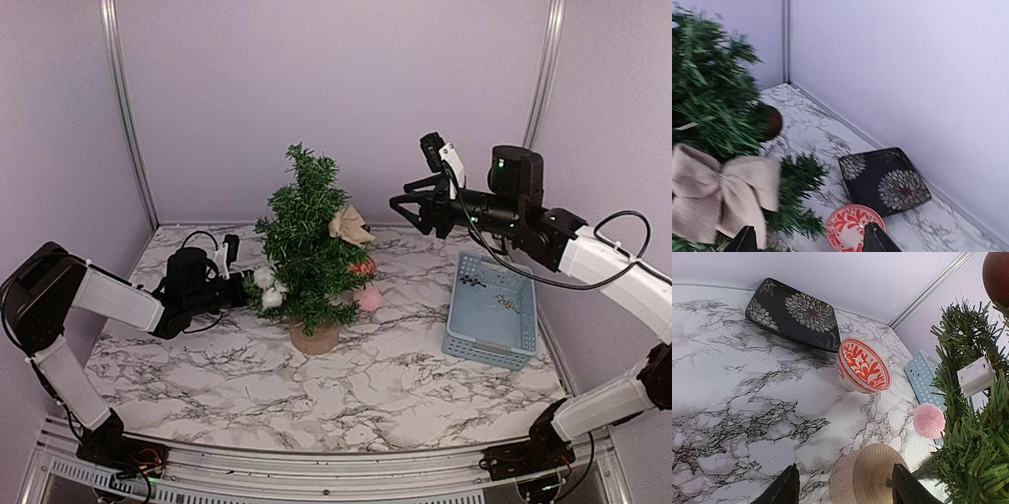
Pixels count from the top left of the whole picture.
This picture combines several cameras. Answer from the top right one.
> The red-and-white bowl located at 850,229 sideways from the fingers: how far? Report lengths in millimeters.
Right 87 mm.
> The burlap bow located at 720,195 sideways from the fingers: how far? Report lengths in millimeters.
Left 70 mm.
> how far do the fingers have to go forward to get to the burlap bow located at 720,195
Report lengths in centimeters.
6.3 cm.
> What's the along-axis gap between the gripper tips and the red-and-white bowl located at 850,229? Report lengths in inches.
8.9 in.
